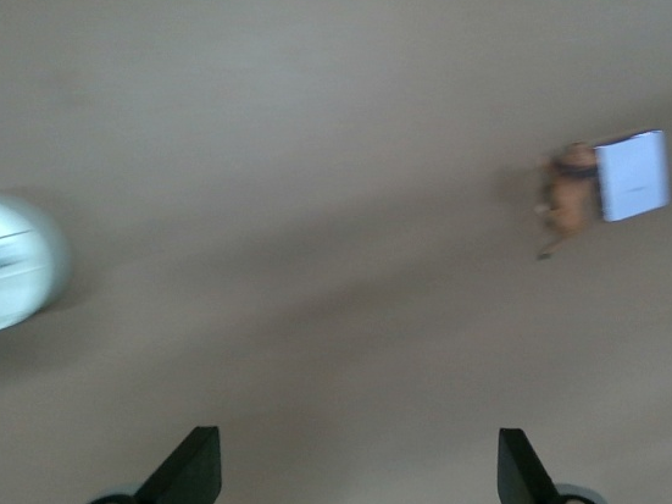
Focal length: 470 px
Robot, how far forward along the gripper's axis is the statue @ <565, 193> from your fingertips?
Approx. 337 mm
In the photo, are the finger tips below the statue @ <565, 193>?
Yes
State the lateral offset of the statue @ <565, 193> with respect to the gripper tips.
Right: 192 mm
